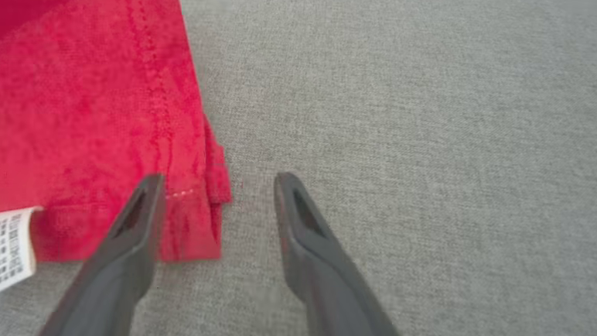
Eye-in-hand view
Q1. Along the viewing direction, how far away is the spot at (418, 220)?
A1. about 143 millimeters

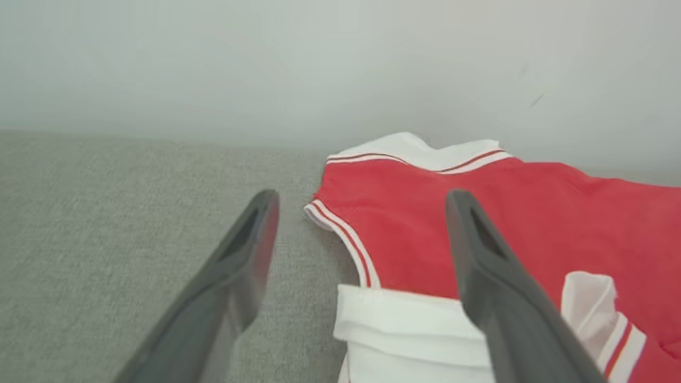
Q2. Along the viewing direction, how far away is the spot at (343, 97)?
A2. about 441 millimeters

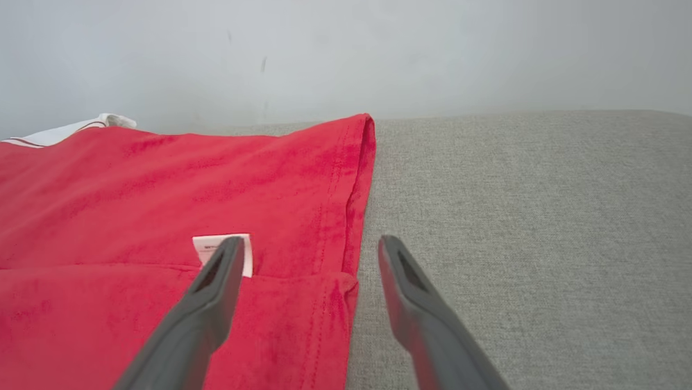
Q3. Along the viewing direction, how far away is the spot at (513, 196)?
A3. about 218 millimeters

